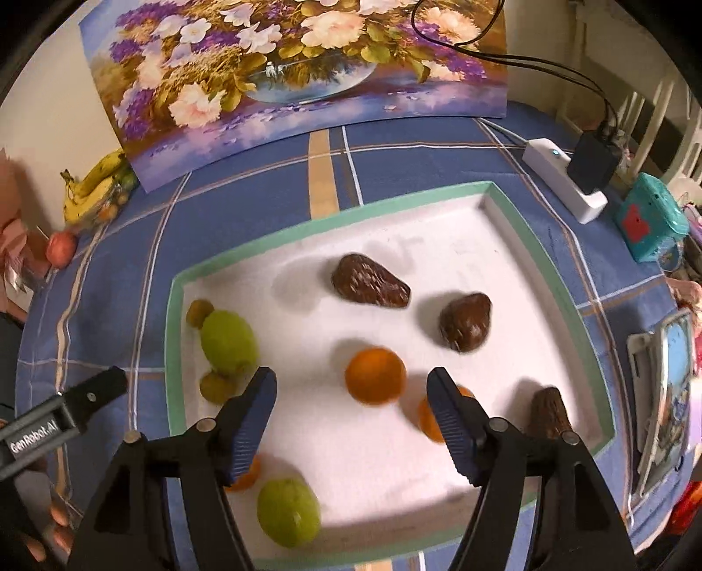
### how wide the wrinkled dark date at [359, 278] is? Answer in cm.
2.7 cm

